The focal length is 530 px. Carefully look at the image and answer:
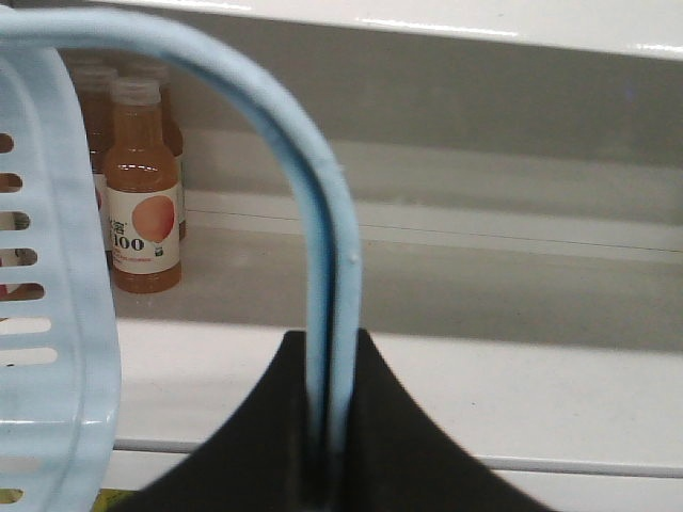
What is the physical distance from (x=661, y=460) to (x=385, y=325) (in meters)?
0.22

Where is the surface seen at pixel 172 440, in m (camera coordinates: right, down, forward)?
(-0.103, 0.138, 0.351)

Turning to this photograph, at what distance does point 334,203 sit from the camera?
0.09 metres

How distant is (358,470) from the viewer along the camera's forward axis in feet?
0.23

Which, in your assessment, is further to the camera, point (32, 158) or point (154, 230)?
point (154, 230)

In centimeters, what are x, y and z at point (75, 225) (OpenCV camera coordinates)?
(-8.4, -0.2, 17.7)

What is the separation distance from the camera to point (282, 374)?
0.09m

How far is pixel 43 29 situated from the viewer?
9.2 cm

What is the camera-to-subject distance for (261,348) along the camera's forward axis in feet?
1.43

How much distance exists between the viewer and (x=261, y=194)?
612mm

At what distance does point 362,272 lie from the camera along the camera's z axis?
0.56m

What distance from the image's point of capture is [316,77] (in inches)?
22.23

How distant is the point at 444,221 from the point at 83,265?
0.53m

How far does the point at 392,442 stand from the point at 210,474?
24mm

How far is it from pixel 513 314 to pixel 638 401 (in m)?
0.13

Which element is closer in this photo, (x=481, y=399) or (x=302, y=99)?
(x=481, y=399)

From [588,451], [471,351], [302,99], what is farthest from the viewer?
[302,99]
